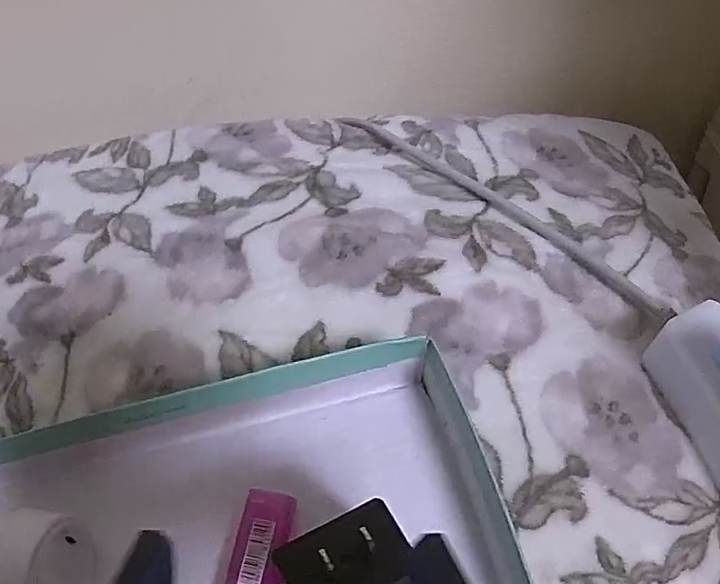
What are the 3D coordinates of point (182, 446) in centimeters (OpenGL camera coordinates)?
(-7.5, -6.5, -21.9)

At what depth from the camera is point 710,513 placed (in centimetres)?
20.5

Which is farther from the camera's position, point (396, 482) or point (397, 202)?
point (397, 202)

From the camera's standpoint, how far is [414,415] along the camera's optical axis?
0.232 metres

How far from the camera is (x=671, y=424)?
0.234m

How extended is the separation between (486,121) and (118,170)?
257 mm

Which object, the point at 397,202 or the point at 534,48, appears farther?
the point at 534,48

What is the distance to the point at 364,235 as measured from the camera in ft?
0.979

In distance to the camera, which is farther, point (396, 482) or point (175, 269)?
point (175, 269)

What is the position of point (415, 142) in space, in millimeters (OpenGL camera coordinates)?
(38, 100, -359)

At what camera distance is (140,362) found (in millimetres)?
249

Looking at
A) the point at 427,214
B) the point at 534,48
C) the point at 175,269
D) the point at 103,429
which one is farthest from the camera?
the point at 534,48

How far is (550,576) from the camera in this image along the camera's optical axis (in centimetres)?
19.0

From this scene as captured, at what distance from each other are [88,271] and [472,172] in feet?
0.782

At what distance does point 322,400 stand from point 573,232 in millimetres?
185

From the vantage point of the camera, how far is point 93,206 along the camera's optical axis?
32.4cm

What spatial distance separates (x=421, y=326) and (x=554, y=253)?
9.6 cm

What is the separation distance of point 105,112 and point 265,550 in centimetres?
33.2

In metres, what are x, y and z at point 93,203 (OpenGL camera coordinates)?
(-0.168, 0.063, -0.326)

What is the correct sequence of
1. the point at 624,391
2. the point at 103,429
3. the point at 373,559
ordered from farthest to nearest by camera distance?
the point at 624,391 → the point at 103,429 → the point at 373,559

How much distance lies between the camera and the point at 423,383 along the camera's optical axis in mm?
241

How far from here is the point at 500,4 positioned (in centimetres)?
34.9

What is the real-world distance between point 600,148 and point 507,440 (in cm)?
24.8
